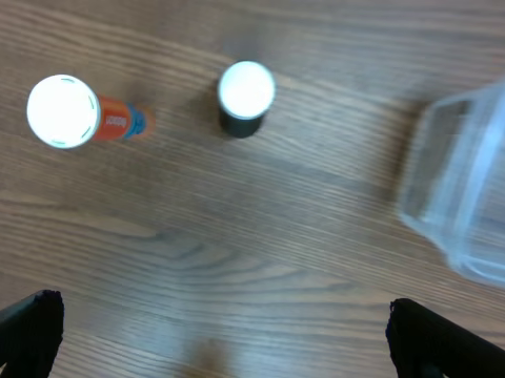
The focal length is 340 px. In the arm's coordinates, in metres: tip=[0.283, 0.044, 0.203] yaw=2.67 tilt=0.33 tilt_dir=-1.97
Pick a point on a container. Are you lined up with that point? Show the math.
Container: at (488, 142)
Spot straight below the gripper: (229, 199)
Error right in the picture ≈ 0.148 m
Error up in the picture ≈ 0.051 m
Picture right, in the arm's axes = (cos(yaw), sin(yaw)) = (cos(2.67), sin(2.67)) = (-0.891, 0.454)
Picture up, in the arm's axes = (-sin(yaw), cos(yaw)) = (-0.454, -0.891)
Move = error right × picture right + error up × picture up = 0.148 × (-0.891, 0.454) + 0.051 × (-0.454, -0.891) = (-0.155, 0.022) m
Target = tip + move = (0.283, 0.044) + (-0.155, 0.022) = (0.128, 0.066) m
Distance to move = √((-0.155)² + 0.022²) = 0.157 m
Lined up (within 0.02 m)? 0.157 ≥ 0.02, so no
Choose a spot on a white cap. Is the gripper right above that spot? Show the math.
White cap: at (62, 103)
Spot straight below the gripper: (229, 199)
Error right in the picture ≈ -0.079 m
Error up in the picture ≈ 0.065 m
Picture right, in the arm's axes = (cos(yaw), sin(yaw)) = (cos(2.67), sin(2.67)) = (-0.891, 0.454)
Picture up, in the arm's axes = (-sin(yaw), cos(yaw)) = (-0.454, -0.891)
Move = error right × picture right + error up × picture up = -0.079 × (-0.891, 0.454) + 0.065 × (-0.454, -0.891) = (0.041, -0.094) m
Target = tip + move = (0.283, 0.044) + (0.041, -0.094) = (0.324, -0.050) m
Distance to move = √(0.041² + (-0.094)²) = 0.103 m
Lined up (within 0.02 m)? 0.103 ≥ 0.02, so no
